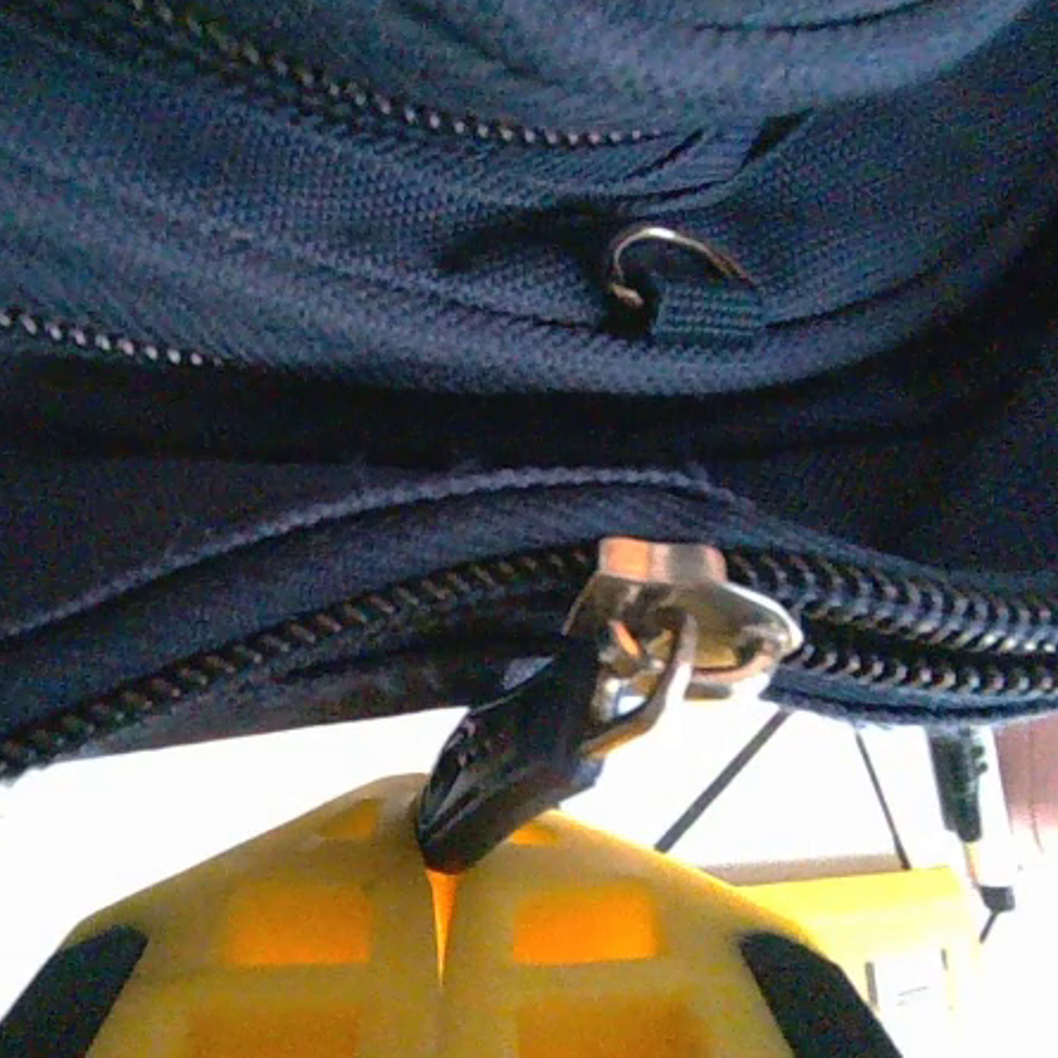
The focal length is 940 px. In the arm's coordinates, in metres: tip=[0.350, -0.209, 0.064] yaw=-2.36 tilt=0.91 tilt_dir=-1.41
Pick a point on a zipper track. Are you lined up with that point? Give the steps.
Zipper track: at (849, 600)
Where the gripper would land, going straight down: (199, 797)
Offset right in the picture ~ 0.013 m
Offset up in the picture ~ 0.021 m
Picture right, in the arm's axes = (cos(yaw), sin(yaw)) = (cos(-2.36), sin(-2.36)) = (-0.710, -0.704)
Picture up, in the arm's axes = (-sin(yaw), cos(yaw)) = (0.704, -0.710)
Move = offset right * picture right + offset up * picture up = 0.013 * (-0.710, -0.704) + 0.021 * (0.704, -0.710) = (0.006, -0.024) m
Goal = tip + move = (0.350, -0.209) + (0.006, -0.024) = (0.356, -0.233) m
Distance to move = sqrt(0.006**2 + (-0.024)**2) = 0.025 m
Lined up (within 0.02 m)? 0.025 >= 0.02, so no
